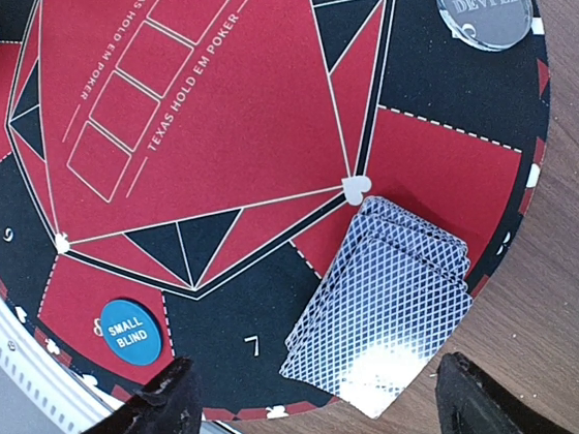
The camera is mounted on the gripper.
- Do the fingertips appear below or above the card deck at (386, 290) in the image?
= below
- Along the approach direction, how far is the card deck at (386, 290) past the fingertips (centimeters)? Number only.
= 6.3
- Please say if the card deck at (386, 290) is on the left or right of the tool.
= right
